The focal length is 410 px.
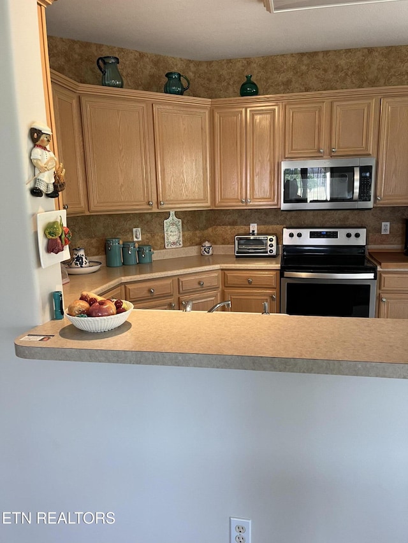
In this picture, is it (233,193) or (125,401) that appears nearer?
(125,401)

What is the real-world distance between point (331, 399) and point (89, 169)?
250 centimetres

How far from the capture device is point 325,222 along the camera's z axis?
3883 mm

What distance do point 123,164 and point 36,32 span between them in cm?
178

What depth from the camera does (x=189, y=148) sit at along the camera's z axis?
3.55 meters

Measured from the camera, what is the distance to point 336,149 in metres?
3.45

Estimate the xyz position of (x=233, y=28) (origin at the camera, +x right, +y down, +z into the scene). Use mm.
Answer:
(213, -1784, 3039)

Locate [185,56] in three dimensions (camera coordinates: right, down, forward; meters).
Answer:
(-0.16, -1.91, 3.67)

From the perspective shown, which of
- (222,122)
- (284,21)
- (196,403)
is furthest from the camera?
(222,122)

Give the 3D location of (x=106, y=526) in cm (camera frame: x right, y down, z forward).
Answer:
(-37, 97, 157)

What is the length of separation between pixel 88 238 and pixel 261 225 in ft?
5.35

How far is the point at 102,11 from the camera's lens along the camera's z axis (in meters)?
2.68

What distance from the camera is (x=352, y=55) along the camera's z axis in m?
3.57

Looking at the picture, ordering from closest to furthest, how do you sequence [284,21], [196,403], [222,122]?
[196,403] → [284,21] → [222,122]

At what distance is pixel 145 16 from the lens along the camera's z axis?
2787 millimetres

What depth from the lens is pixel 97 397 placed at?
1500 millimetres

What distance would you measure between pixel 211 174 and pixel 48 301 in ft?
7.91

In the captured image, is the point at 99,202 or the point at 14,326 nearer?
the point at 14,326

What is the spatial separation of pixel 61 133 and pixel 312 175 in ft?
6.57

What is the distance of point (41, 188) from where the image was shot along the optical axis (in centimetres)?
147

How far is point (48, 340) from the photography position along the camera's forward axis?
1406mm

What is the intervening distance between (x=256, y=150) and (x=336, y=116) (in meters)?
0.70
